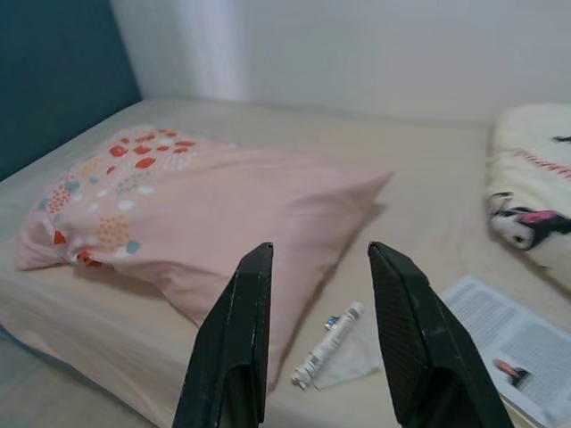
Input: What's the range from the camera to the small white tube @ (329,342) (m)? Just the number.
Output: 0.495
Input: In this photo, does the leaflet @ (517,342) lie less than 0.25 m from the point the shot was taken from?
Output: no
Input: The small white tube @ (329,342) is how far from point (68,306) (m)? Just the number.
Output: 0.470
